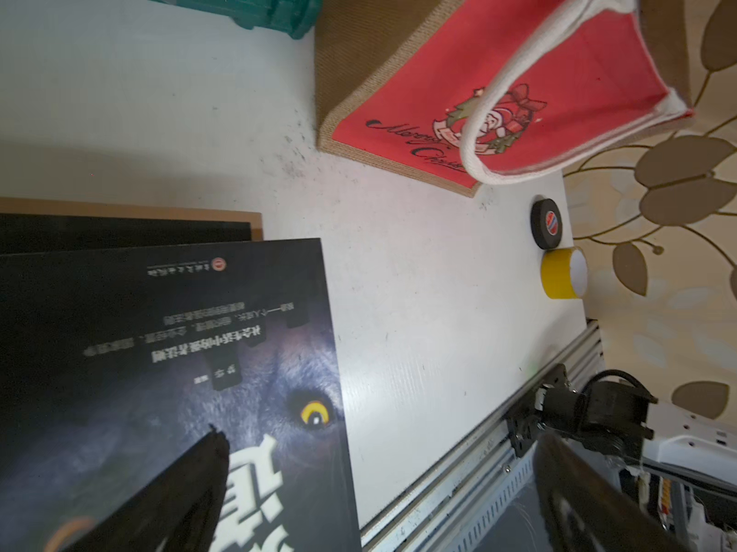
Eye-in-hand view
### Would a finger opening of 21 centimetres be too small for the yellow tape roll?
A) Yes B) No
B

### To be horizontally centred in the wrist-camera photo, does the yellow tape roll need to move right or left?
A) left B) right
A

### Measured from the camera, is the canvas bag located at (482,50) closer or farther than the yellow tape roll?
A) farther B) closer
B

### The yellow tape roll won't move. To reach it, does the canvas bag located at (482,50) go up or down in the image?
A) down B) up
A

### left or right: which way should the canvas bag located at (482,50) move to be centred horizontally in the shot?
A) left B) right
A

